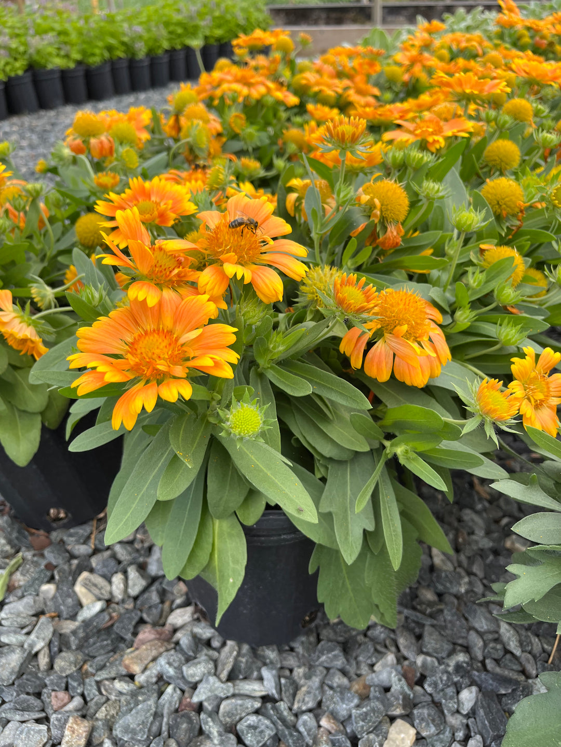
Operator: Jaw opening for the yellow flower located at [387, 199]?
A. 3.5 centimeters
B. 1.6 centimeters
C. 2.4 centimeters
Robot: A
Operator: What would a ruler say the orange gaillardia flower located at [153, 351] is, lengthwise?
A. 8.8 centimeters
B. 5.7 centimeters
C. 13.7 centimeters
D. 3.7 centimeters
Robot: A
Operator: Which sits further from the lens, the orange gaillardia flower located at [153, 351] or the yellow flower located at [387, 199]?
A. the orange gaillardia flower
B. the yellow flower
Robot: B
